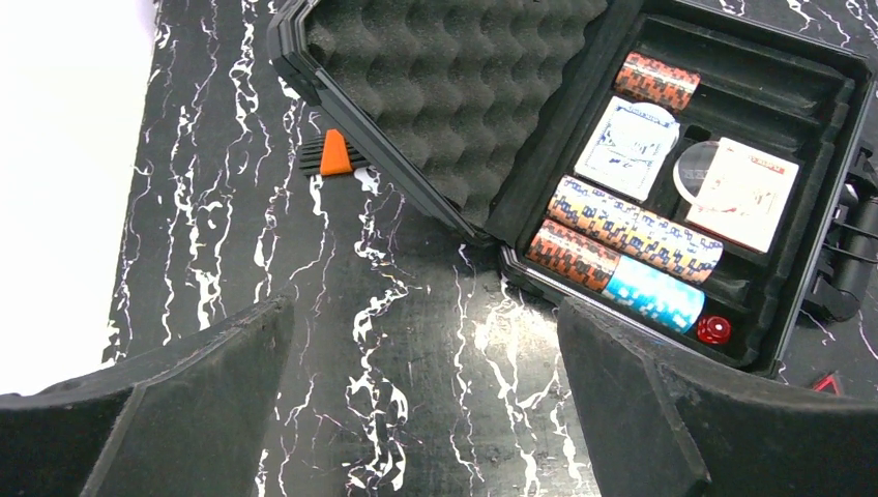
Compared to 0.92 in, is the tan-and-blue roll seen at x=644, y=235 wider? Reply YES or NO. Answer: YES
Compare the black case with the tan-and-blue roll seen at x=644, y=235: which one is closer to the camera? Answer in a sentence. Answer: Of the black case and the tan-and-blue roll seen at x=644, y=235, the camera is closer to the tan-and-blue roll.
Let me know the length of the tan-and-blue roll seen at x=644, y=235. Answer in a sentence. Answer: Measured along its longest side, the tan-and-blue roll seen at x=644, y=235 is about 5.3 in.
